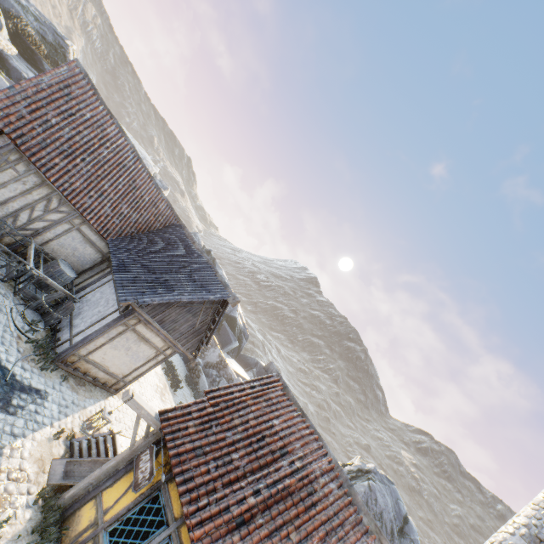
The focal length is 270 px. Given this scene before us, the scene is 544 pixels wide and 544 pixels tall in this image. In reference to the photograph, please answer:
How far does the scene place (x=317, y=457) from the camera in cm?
692

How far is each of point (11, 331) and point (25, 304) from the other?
1519mm

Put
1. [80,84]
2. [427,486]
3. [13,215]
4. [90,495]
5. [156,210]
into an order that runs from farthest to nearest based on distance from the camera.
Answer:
[427,486], [156,210], [80,84], [13,215], [90,495]

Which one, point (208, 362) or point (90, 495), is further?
point (208, 362)

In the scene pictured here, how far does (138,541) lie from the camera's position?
5.38 m

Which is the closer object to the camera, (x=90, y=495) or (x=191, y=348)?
(x=90, y=495)

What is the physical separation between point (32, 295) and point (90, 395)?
4021 mm

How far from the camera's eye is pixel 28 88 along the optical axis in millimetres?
8875

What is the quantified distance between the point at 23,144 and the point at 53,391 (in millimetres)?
7842

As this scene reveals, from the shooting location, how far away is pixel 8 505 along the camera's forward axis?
17.8 ft

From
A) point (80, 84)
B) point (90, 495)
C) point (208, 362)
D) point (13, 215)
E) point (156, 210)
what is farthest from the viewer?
point (208, 362)

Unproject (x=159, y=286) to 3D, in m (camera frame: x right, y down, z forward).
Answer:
(-4.05, 0.54, 9.79)

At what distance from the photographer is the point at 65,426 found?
7.80 m

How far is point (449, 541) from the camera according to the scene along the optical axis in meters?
60.1

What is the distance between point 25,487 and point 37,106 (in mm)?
11008

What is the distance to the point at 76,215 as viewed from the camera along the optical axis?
1051 cm

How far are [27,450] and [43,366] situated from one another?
8.44 ft

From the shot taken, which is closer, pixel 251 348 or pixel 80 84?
pixel 80 84

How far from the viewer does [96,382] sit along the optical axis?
10102 millimetres

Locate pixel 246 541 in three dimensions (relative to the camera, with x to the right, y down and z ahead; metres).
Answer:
(-0.49, 5.13, 5.18)

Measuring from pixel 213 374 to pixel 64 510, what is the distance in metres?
15.6

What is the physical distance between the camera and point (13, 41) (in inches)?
830

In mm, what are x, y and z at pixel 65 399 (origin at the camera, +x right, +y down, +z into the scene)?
(-6376, 3957, 8414)
